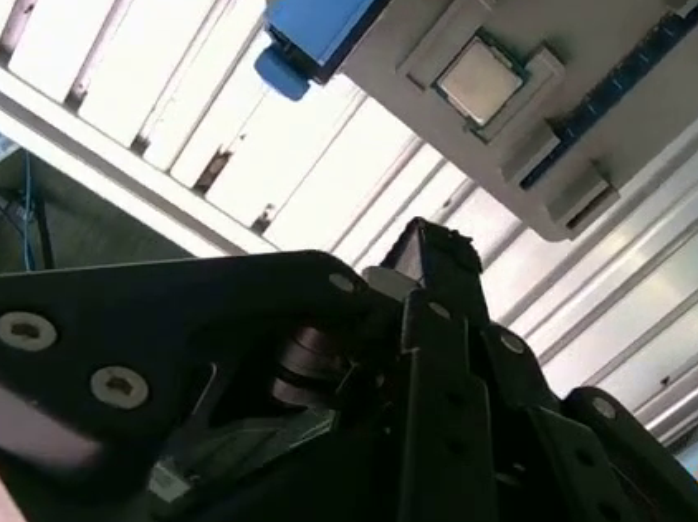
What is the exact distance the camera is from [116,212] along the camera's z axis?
1.35 metres

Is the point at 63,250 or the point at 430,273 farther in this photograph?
the point at 63,250

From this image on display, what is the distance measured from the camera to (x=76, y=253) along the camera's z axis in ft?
4.59

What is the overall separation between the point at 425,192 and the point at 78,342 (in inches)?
12.28

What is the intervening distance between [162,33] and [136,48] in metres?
0.02

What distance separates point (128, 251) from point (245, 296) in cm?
135.8

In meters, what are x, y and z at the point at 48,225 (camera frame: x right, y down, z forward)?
(-0.605, -0.070, 1.371)

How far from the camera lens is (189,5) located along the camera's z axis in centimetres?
34.3

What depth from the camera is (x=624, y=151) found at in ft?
1.14

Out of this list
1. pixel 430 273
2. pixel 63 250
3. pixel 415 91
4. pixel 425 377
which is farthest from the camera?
pixel 63 250

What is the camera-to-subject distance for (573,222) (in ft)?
1.15

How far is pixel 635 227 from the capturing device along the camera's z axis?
14.86 inches

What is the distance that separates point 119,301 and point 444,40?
0.27 meters

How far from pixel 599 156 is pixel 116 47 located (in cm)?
26.2

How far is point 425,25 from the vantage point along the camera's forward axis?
12.84 inches

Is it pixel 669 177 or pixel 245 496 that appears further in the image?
pixel 669 177

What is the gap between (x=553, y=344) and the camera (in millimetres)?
423

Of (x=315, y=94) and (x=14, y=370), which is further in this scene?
(x=315, y=94)

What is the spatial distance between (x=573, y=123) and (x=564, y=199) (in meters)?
0.04

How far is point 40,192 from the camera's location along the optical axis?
1.34m

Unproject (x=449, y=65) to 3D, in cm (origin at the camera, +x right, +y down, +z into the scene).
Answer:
(5.0, -9.8, 33.3)

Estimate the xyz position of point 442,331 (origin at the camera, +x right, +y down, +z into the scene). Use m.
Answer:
(0.016, 0.012, 0.114)

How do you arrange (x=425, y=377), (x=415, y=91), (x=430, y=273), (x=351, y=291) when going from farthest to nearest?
(x=415, y=91) → (x=430, y=273) → (x=351, y=291) → (x=425, y=377)
